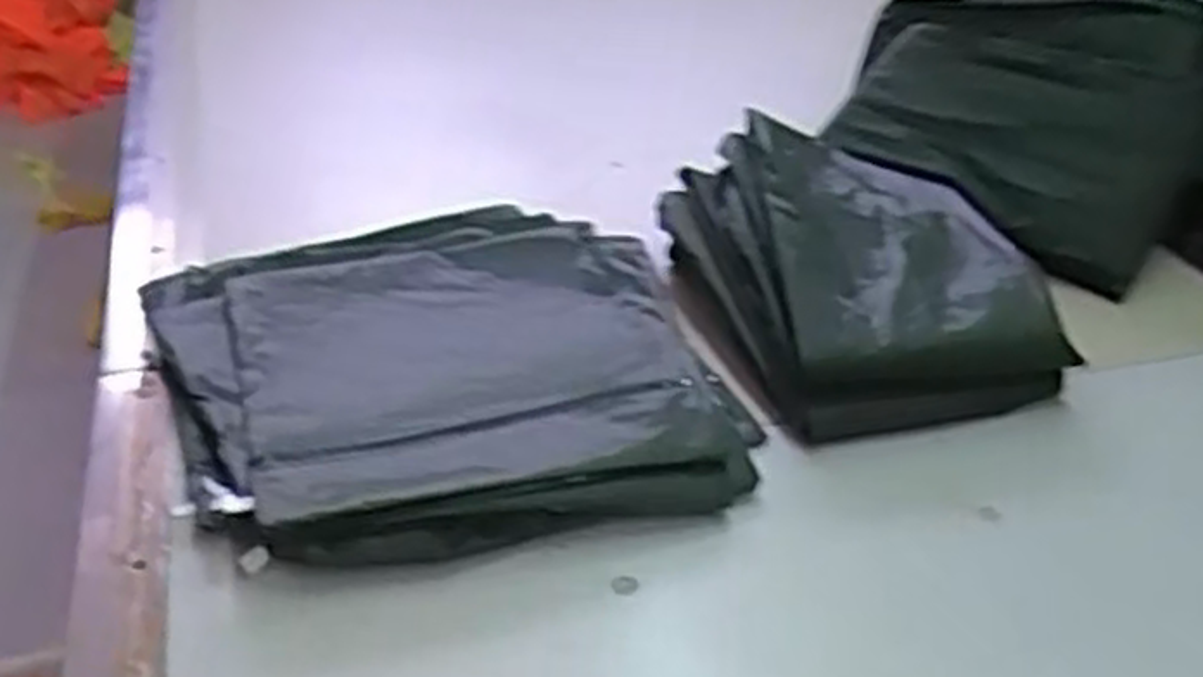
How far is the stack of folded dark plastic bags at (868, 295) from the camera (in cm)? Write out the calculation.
Edges: (749, 110), (959, 420)
Actual span: about 27.8 cm
Span in pixels = sqrt((959 - 749)^2 + (420 - 110)^2) = 374 px
Focal length: about 1250 px
Distance from the camera = focal length * actual span / span in pixels = 1250 * 27.8 / 374 = 92.9 cm
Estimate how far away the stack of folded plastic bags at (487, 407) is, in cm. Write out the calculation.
Edges: (183, 462), (708, 368)
Actual span: about 35.8 cm
Span in pixels = sqrt((708 - 183)^2 + (462 - 368)^2) = 533 px
Distance from the camera = focal length * actual span / span in pixels = 1250 * 35.8 / 533 = 84.0 cm
